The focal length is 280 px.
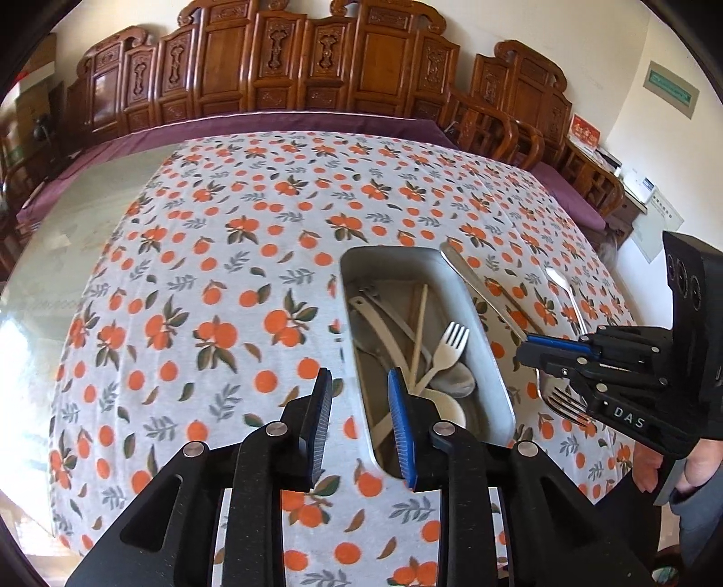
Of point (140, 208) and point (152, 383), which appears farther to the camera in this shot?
point (140, 208)

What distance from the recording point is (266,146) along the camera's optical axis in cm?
48.4

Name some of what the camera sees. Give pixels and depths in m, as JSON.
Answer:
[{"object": "matt grey metal tray", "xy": [486, 357], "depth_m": 0.227}, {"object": "orange-printed cloth tablecloth", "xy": [217, 280], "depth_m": 0.283}]

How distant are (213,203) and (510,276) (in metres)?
0.461

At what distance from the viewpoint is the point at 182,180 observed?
390 millimetres

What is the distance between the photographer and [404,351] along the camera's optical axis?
0.268 meters

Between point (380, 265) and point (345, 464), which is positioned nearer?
point (345, 464)

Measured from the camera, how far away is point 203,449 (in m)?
0.066

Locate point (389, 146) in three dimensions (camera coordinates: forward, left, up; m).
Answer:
(0.558, -0.066, 0.368)

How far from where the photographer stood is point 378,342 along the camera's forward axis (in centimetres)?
27.0

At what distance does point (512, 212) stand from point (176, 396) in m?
0.621

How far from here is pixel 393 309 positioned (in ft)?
0.962

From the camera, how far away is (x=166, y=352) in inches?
8.89

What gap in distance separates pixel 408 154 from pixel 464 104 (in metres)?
0.712

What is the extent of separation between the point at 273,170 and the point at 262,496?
490mm

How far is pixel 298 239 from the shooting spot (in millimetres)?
338

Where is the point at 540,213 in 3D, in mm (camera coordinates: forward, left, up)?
(525, -419, 220)

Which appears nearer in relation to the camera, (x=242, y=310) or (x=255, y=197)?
(x=242, y=310)
